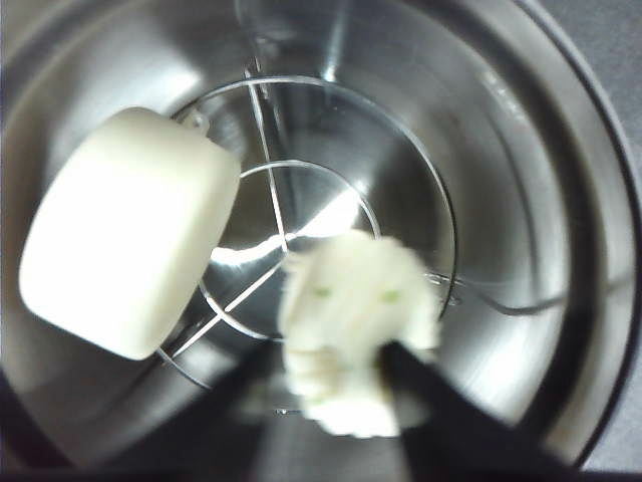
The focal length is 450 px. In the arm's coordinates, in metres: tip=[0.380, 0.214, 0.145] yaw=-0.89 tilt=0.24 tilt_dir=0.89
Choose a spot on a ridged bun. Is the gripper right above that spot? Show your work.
Ridged bun: pixel (356, 332)
Going straight down, the gripper lands at: (332, 348)
Offset right in the image: about 0.006 m
Offset up in the image: about 0.009 m
Image right, in the arm's axes = (cos(yaw), sin(yaw)) = (cos(-0.89), sin(-0.89)) = (0.629, -0.777)
Image up, in the arm's axes = (-sin(yaw), cos(yaw)) = (0.777, 0.629)
Move = offset right * image right + offset up * image up = 0.006 * (0.629, -0.777) + 0.009 * (0.777, 0.629) = (0.011, 0.001) m
Goal = tip + move = (0.380, 0.214) + (0.011, 0.001) = (0.391, 0.215) m
Length of the move = sqrt(0.011^2 + 0.001^2) = 0.011 m
Lined up (within 0.02 m)? 0.011 < 0.02, so yes
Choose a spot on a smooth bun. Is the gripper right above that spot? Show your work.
Smooth bun: pixel (125, 231)
Going straight down, the gripper lands at: (332, 348)
Offset right in the image: about -0.046 m
Offset up in the image: about 0.034 m
Image right, in the arm's axes = (cos(yaw), sin(yaw)) = (cos(-0.89), sin(-0.89)) = (0.629, -0.777)
Image up, in the arm's axes = (-sin(yaw), cos(yaw)) = (0.777, 0.629)
Move = offset right * image right + offset up * image up = -0.046 * (0.629, -0.777) + 0.034 * (0.777, 0.629) = (-0.003, 0.057) m
Goal = tip + move = (0.380, 0.214) + (-0.003, 0.057) = (0.377, 0.271) m
Length of the move = sqrt((-0.003)^2 + 0.057^2) = 0.057 m
Lined up (within 0.02 m)? 0.057 >= 0.02, so no
